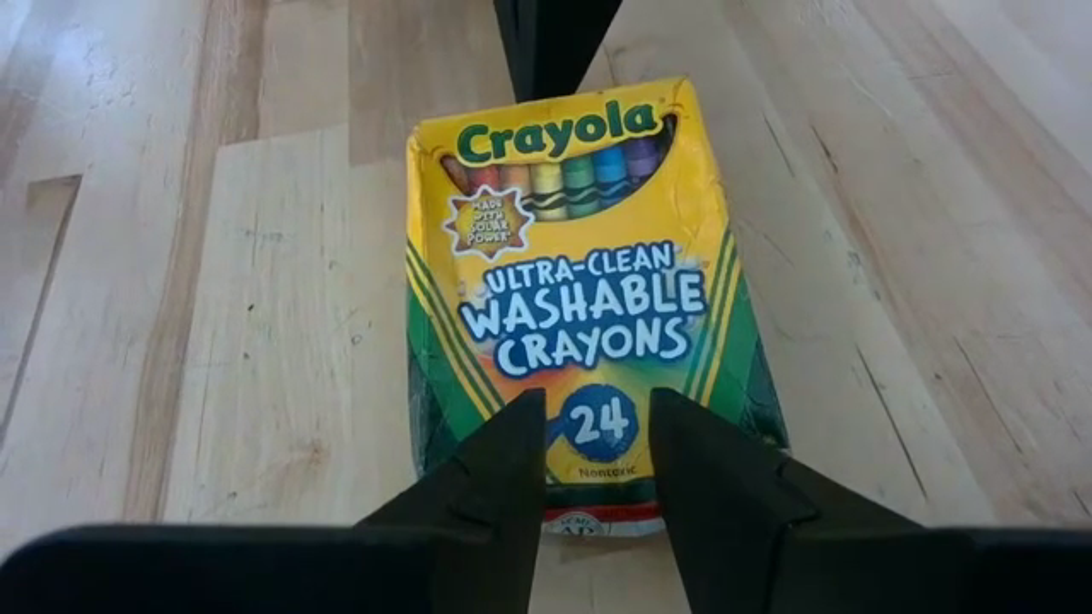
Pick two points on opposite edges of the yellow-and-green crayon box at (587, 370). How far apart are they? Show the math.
Real size ~ 10.3 cm
Edges: (540, 101), (616, 534)
Apparent size = sqrt((616 - 540)**2 + (534 - 101)**2) = 440 px
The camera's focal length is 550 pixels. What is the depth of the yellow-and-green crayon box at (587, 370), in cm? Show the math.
Depth = focal length * real size / apparent size = 550 * 10.3 / 440 = 12.9 cm
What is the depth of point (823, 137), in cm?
16.5
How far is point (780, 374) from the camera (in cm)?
13.2
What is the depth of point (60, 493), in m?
0.13
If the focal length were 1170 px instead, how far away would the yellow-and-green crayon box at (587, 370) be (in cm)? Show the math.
Depth = focal length * real size / apparent size = 1170 * 10.3 / 440 = 27.4 cm
